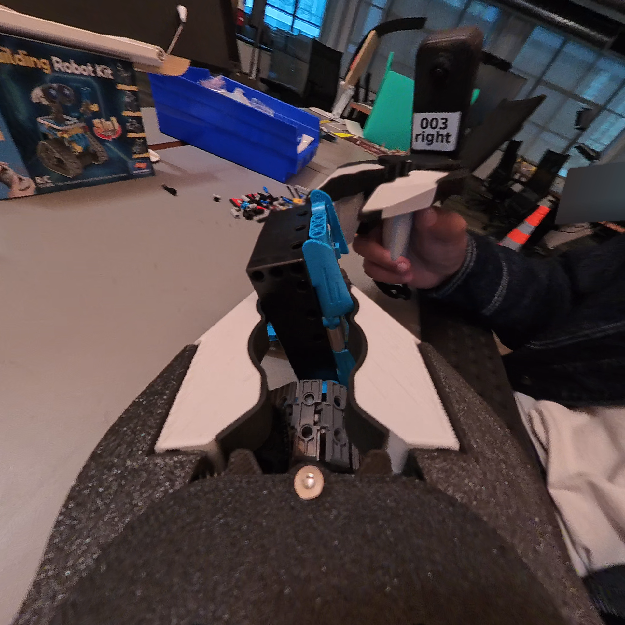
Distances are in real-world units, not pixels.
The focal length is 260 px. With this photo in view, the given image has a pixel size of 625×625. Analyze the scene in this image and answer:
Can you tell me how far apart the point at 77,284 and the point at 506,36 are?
23.962 feet

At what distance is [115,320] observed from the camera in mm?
211

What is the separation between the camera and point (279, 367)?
0.23 meters

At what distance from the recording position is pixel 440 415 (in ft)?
0.23

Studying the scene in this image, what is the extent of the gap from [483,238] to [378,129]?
1.22 meters

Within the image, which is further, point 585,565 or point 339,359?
point 585,565

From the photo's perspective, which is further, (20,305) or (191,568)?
(20,305)

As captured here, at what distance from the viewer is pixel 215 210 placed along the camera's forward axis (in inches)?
14.86

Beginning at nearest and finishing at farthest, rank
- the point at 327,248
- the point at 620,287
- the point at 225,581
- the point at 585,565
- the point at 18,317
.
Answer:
the point at 225,581 < the point at 327,248 < the point at 18,317 < the point at 585,565 < the point at 620,287

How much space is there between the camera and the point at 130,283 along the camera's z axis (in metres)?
0.24

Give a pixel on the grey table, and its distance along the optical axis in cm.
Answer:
(101, 304), 21.7 cm

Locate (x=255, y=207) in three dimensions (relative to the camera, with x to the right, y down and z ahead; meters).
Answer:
(-0.089, -0.163, 0.408)

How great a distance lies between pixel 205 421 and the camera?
0.07 metres

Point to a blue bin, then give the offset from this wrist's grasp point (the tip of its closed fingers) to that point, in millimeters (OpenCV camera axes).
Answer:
(236,121), offset (-137, -329, 320)

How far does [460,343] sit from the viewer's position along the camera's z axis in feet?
0.99

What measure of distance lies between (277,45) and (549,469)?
6.65 metres

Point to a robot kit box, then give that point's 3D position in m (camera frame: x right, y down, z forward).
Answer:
[67, 115], at (-0.262, -0.211, 0.280)

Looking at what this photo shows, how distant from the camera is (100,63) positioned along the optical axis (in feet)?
0.94

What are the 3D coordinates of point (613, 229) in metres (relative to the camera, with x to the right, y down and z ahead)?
(2.643, -0.725, 2.303)

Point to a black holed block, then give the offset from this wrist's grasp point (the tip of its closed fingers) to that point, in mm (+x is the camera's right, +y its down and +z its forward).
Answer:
(287, 270), offset (-10, -2, -51)

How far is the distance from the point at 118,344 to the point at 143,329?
20 mm
